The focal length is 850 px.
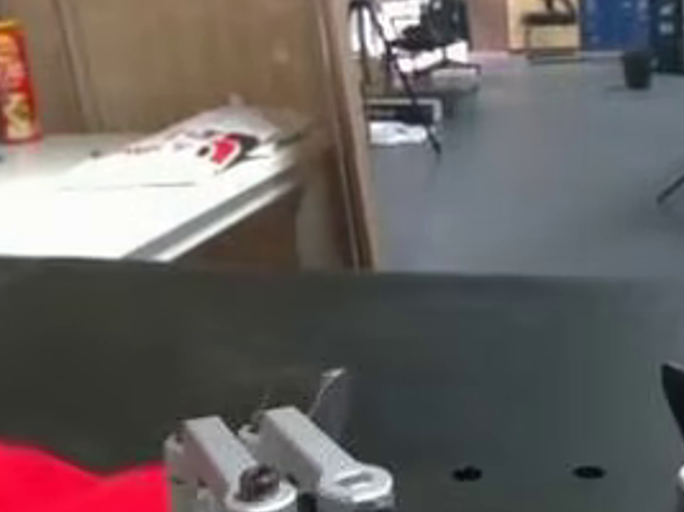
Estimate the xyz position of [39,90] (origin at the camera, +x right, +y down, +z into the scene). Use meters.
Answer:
(-0.588, -0.330, 1.743)

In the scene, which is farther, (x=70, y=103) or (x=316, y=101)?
(x=70, y=103)

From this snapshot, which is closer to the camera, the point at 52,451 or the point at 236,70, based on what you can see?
the point at 52,451

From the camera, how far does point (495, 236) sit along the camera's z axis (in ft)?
10.557

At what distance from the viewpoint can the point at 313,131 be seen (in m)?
1.340

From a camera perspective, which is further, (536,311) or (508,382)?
(536,311)

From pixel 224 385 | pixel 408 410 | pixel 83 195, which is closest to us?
pixel 408 410

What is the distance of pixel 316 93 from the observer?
1526mm

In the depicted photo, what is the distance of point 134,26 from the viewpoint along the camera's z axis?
5.273 ft

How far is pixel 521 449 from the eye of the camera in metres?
0.447

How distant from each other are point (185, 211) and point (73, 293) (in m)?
0.298

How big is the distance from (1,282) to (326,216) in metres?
0.642

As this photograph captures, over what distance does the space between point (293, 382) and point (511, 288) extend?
7.47 inches

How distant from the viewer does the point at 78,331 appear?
68.8cm

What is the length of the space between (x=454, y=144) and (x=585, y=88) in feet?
5.569

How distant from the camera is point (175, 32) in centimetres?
158.4

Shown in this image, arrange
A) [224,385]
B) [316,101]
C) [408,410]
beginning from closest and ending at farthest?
[408,410], [224,385], [316,101]

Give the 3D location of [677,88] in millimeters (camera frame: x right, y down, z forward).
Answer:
(2305, -1148, 5469)

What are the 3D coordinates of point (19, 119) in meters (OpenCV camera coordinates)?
(-0.554, -0.242, 1.547)

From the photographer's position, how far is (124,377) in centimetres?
60.0

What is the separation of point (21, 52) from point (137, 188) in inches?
22.07

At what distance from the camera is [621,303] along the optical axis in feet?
1.933

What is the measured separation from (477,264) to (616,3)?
171.82 inches
